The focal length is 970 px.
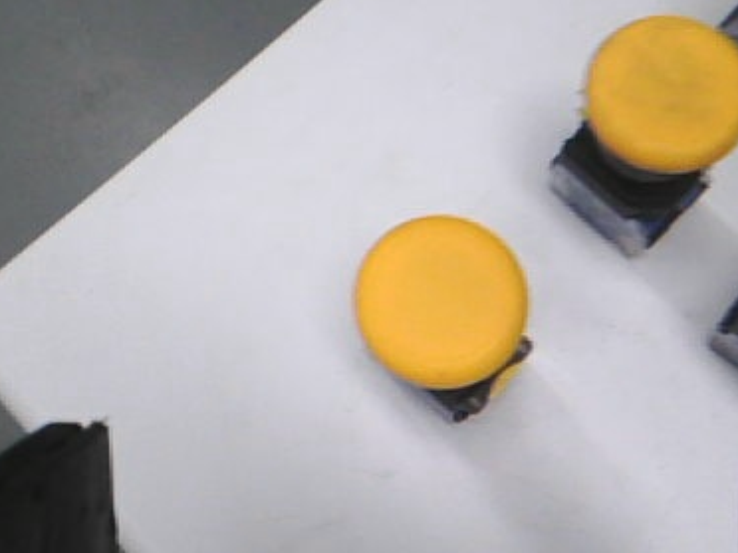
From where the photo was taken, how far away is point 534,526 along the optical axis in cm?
26.6

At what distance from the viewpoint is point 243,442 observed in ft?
0.916

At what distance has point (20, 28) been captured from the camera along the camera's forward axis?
1168 millimetres

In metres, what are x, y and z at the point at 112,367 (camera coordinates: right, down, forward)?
(-0.074, 0.026, 0.288)

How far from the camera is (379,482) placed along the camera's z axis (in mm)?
273

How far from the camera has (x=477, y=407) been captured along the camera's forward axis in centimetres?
23.7

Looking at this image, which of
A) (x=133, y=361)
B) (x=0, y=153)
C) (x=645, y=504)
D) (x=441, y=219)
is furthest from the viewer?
(x=0, y=153)

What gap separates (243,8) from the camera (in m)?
1.154

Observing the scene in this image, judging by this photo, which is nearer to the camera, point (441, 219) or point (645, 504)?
point (441, 219)

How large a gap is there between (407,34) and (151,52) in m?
0.903

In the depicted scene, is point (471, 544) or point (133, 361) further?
point (133, 361)

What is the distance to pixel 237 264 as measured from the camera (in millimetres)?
292

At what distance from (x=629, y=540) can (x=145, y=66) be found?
3.257 ft

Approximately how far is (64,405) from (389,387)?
0.306ft

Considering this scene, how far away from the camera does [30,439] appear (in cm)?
10.2

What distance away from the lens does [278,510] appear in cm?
27.4

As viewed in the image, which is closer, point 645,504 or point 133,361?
point 645,504

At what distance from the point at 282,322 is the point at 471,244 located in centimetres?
9.2

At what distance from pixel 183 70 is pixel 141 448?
36.14 inches

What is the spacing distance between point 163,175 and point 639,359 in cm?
15.2

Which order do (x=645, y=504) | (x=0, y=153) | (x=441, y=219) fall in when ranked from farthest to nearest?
(x=0, y=153) > (x=645, y=504) > (x=441, y=219)

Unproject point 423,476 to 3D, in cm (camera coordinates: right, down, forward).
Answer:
(1.5, 5.6, 27.3)

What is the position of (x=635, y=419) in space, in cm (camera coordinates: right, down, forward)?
(7.5, 4.0, 27.1)
